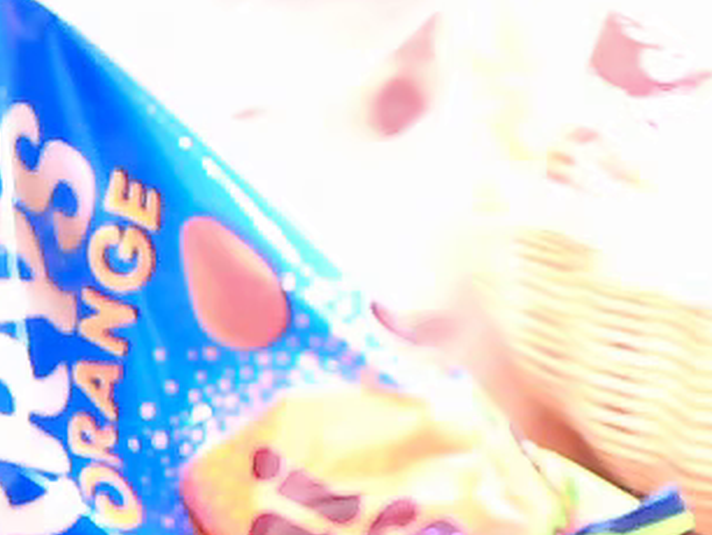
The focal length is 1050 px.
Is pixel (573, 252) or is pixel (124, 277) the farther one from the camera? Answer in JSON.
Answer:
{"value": "pixel (573, 252)"}
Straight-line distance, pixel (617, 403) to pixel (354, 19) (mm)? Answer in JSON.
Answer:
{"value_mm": 326}
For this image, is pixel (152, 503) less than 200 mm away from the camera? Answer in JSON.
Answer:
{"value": true}
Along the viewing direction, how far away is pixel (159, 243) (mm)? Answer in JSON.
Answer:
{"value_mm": 117}
